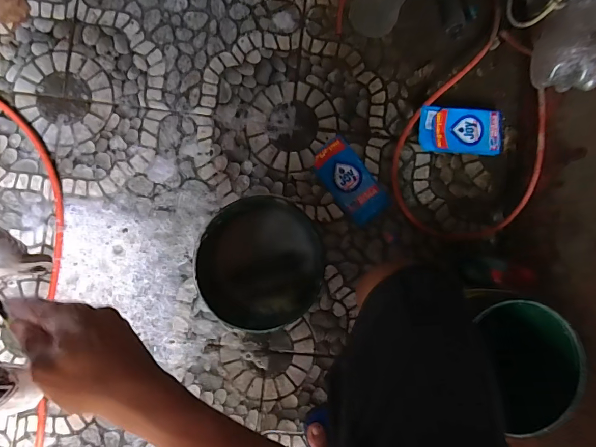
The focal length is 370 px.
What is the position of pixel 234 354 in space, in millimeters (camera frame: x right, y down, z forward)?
(-110, 228, 647)

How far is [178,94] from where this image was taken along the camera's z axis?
0.663m

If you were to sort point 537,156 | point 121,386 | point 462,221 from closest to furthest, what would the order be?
point 121,386 < point 537,156 < point 462,221

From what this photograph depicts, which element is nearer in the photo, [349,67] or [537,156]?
[537,156]

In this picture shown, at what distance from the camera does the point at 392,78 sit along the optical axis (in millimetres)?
689

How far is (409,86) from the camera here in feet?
2.285

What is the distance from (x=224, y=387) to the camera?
25.27 inches

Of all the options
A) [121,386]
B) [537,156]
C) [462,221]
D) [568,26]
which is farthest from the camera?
[462,221]

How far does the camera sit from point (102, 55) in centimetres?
65.7

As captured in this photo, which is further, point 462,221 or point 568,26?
point 462,221

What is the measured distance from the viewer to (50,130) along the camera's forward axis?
0.646 metres

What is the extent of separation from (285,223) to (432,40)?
43.3cm

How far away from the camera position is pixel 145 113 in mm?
658

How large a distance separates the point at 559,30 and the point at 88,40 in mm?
736

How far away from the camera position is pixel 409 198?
67.6 cm

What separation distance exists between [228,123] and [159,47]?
0.183m

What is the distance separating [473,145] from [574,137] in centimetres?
15.1

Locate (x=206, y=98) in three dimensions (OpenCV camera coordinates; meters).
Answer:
(-0.163, -0.224, 0.667)

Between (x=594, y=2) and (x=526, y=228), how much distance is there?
33.0cm

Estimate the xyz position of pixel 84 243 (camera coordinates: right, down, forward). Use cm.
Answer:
(-36.5, 3.4, 63.7)

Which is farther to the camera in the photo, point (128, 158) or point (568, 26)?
point (128, 158)

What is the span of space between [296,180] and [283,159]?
0.045 m

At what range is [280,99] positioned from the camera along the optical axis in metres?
0.674
